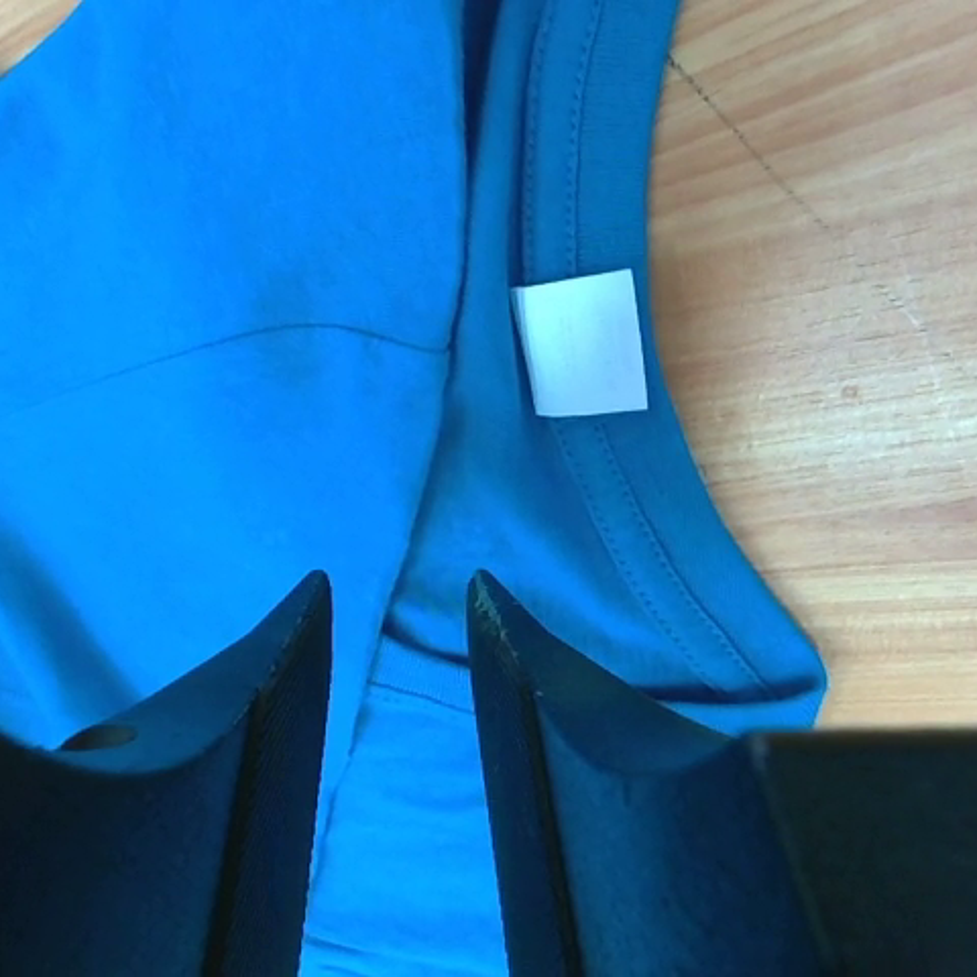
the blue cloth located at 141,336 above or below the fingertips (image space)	Above
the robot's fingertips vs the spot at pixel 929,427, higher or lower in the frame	Lower
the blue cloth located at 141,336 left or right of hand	Left
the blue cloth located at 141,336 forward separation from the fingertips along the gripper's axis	0.058m
